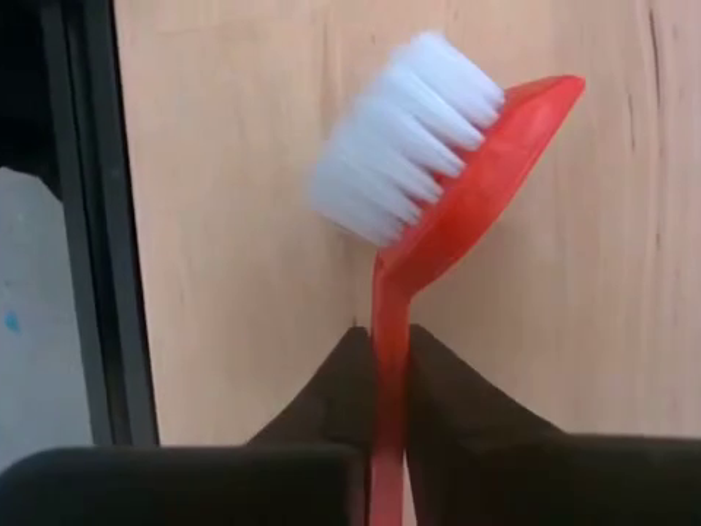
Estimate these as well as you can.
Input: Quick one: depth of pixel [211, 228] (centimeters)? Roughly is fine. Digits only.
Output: 12
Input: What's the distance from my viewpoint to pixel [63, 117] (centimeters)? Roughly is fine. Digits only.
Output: 12
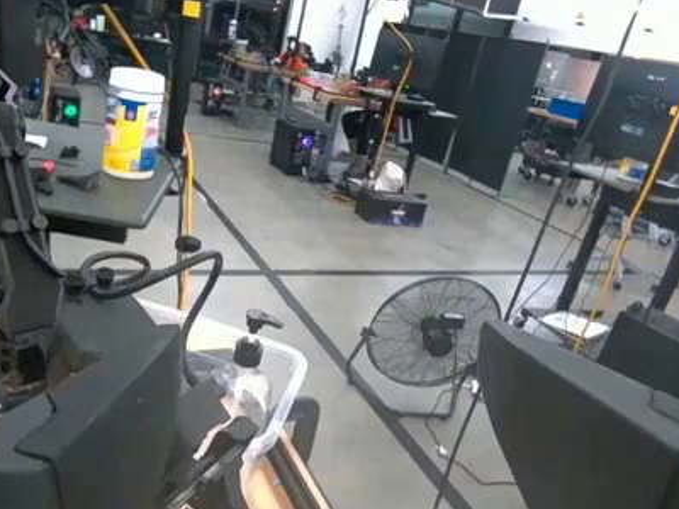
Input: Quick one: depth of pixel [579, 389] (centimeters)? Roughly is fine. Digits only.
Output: 8
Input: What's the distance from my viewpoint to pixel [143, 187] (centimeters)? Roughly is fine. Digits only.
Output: 107
